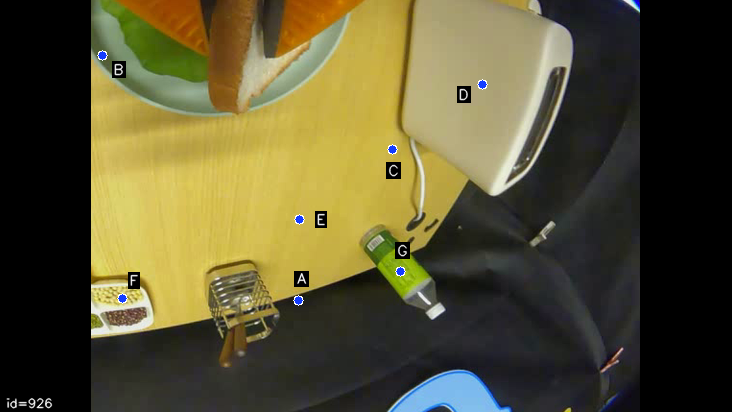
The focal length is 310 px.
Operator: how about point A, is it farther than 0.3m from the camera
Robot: yes
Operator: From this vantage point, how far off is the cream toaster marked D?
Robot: 0.266m
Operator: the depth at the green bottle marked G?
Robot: 0.550m
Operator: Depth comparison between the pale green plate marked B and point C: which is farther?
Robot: point C
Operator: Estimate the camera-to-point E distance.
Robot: 0.440m
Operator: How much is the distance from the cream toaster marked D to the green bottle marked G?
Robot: 0.382m
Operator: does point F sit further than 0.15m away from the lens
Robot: yes
